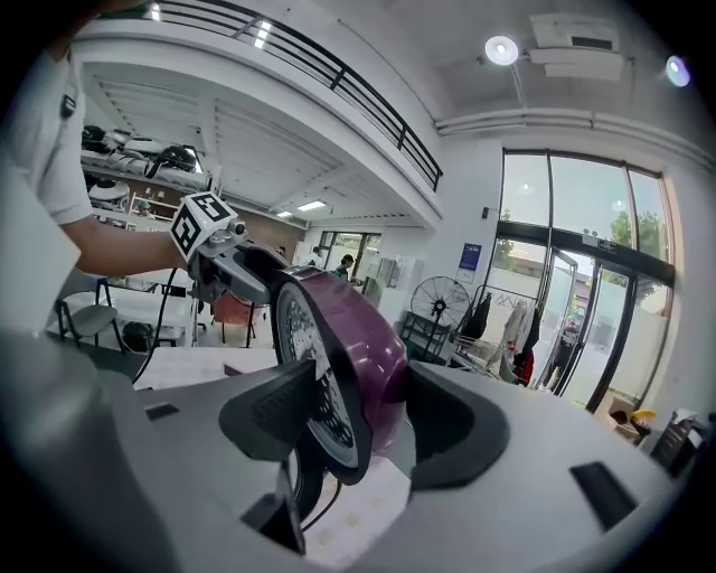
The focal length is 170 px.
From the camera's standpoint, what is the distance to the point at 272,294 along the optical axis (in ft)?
0.666

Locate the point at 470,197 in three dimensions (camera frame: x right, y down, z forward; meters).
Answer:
(2.086, -1.589, 2.656)

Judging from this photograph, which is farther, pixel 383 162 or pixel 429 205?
pixel 429 205

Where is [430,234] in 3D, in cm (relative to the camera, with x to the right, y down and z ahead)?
(141.3, -95.1, 317.0)

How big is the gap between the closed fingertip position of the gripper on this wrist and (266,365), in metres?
0.695

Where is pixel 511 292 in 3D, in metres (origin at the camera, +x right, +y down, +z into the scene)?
(2.390, 0.165, 2.127)

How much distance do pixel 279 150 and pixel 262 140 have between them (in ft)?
1.015

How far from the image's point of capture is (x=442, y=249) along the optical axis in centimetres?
295.2

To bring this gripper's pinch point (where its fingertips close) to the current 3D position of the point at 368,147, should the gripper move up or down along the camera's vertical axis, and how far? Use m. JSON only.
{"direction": "up", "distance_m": 1.625}

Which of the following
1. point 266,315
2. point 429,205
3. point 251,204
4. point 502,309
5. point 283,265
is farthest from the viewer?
point 251,204

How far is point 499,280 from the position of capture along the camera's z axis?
93.46 inches

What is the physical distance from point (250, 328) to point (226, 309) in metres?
0.470

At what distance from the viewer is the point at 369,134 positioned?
1525mm

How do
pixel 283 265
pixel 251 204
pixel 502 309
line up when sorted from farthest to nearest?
pixel 251 204
pixel 502 309
pixel 283 265

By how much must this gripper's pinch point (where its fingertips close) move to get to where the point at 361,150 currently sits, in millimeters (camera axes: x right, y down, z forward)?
(37, -1539, 1527)

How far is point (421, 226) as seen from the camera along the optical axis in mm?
3328

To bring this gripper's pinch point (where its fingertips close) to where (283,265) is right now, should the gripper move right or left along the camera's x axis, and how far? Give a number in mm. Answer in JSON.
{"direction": "left", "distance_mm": 122}

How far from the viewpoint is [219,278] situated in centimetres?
19.7

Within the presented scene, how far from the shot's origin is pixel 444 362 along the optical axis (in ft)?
8.555

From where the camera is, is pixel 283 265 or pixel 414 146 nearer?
pixel 283 265

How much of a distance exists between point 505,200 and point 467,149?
1433 mm

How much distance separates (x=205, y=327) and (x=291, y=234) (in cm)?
453.2

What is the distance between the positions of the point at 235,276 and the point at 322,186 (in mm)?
3126

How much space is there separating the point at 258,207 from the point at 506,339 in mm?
7199

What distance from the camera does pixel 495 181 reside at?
2.349 metres

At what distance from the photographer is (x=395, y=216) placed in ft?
12.426

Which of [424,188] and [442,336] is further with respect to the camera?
[442,336]
